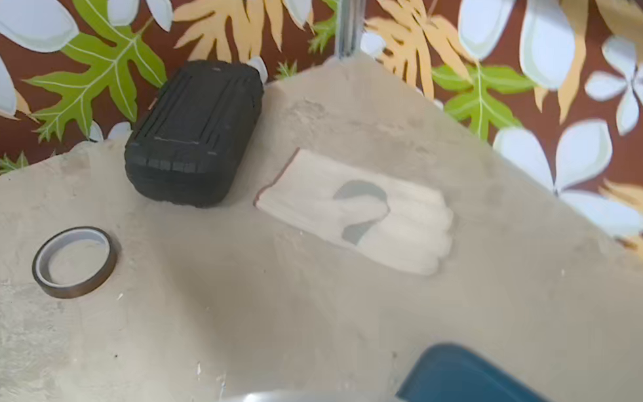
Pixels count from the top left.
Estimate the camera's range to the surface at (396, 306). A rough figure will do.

Around 491 mm.

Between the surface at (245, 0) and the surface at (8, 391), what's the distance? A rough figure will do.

Around 620 mm.

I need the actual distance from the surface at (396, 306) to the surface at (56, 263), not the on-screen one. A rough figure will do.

Around 404 mm.

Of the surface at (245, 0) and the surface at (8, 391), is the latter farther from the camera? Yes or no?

No.

